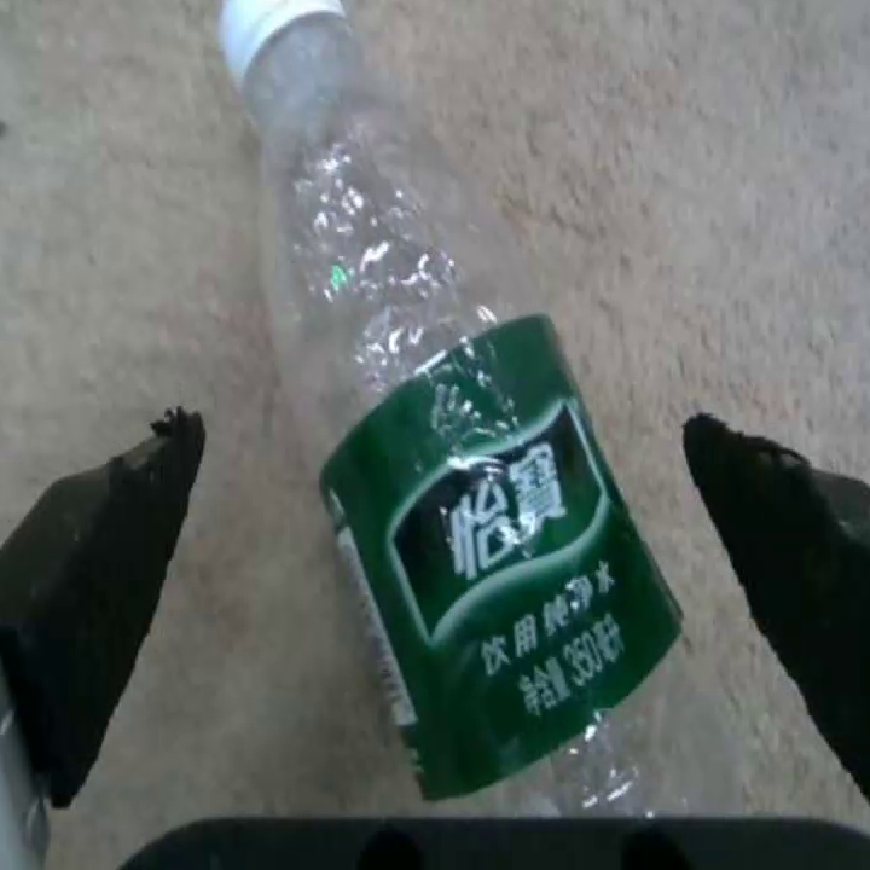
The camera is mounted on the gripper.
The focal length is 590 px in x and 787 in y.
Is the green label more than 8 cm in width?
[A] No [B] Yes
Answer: A
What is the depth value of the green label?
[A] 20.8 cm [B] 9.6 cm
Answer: B
